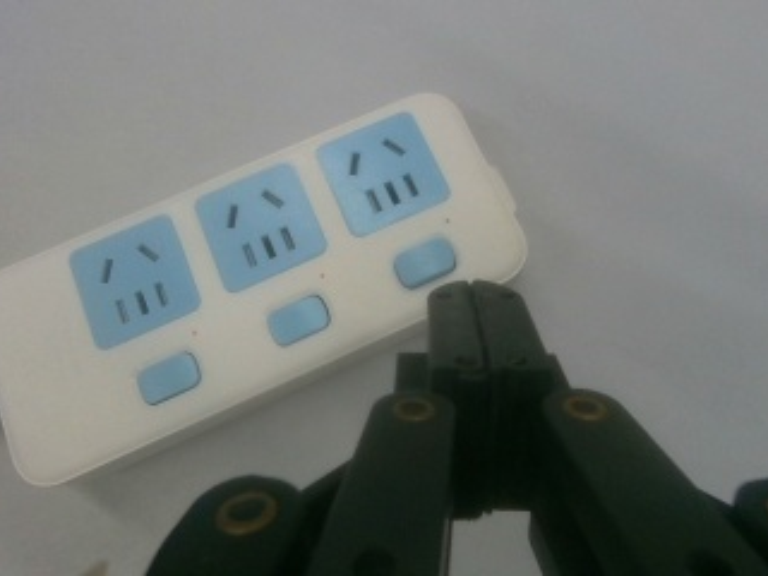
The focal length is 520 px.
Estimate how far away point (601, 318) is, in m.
0.187
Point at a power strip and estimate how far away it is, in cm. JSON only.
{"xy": [198, 306], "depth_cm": 15.9}
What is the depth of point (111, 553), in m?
0.173
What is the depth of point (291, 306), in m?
0.158
